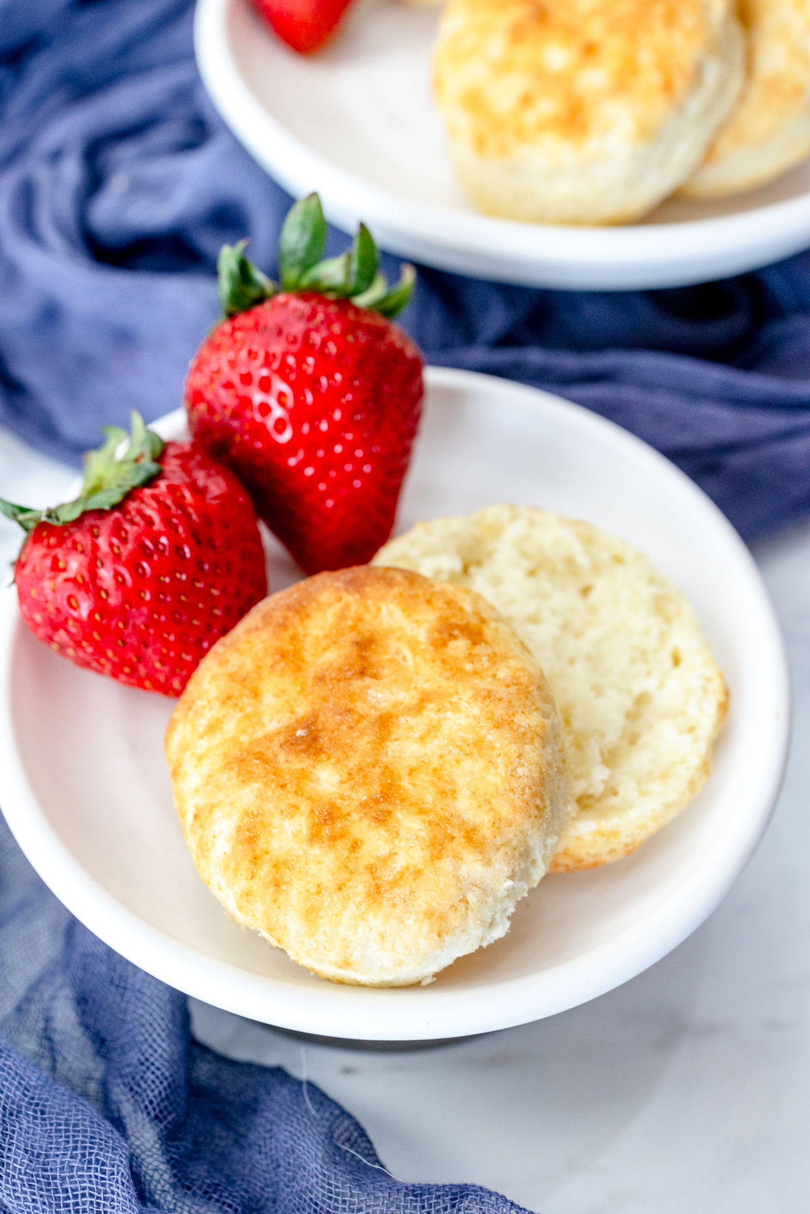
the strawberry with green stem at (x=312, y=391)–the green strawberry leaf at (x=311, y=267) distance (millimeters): 22
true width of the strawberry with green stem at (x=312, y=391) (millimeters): 37
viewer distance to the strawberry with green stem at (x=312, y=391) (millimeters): 253
